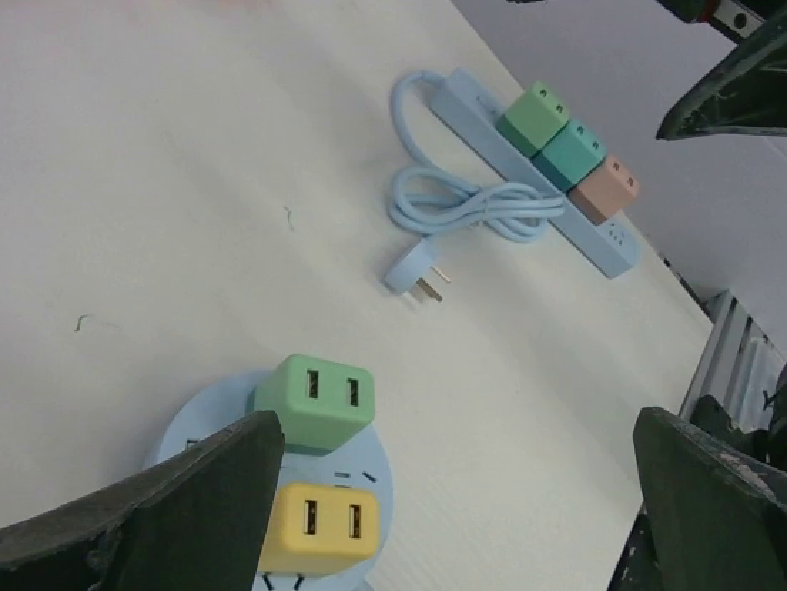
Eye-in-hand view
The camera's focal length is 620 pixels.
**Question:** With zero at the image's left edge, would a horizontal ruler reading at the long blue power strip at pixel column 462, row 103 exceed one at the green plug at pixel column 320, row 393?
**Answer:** Yes

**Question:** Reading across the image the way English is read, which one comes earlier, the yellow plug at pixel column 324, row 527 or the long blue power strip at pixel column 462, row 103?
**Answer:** The yellow plug

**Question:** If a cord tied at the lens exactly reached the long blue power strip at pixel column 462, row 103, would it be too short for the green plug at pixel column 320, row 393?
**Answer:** No

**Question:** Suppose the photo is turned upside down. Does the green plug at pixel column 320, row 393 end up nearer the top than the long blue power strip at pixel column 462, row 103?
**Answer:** Yes

